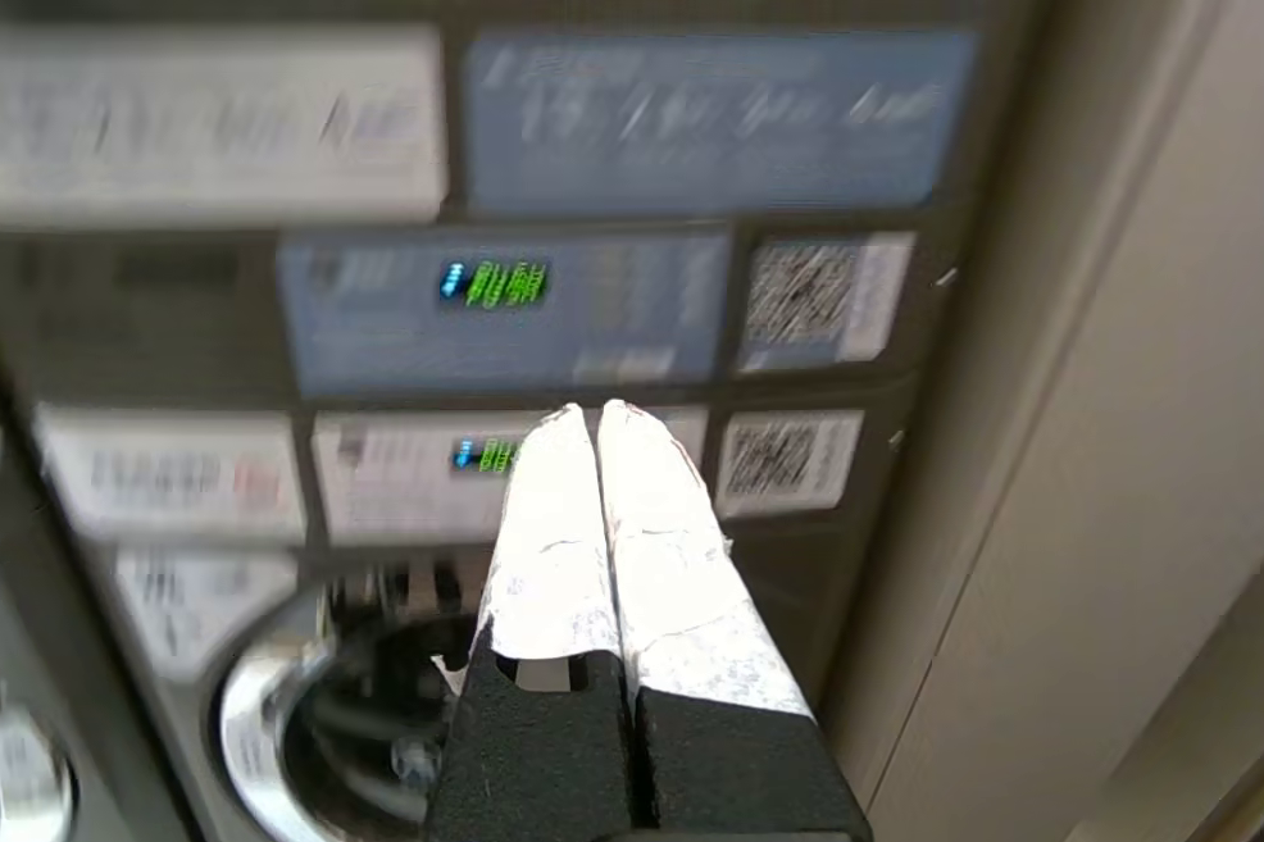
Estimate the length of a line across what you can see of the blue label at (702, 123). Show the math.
Physical size ≈ 28.7 cm
Edge pixels: (467, 124), (955, 122)
Size in pixels = √((955 - 467)² + (124 - 122)²) = 488 px
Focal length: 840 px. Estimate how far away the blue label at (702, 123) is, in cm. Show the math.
Depth = focal length · physical size / size in pixels = 840 · 28.7 / 488 = 49.4 cm
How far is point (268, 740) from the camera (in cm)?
79.8
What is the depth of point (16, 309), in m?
0.54
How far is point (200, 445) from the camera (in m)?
0.59
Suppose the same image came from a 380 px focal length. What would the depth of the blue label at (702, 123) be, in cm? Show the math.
Depth = focal length · physical size / size in pixels = 380 · 28.7 / 488 = 22.3 cm
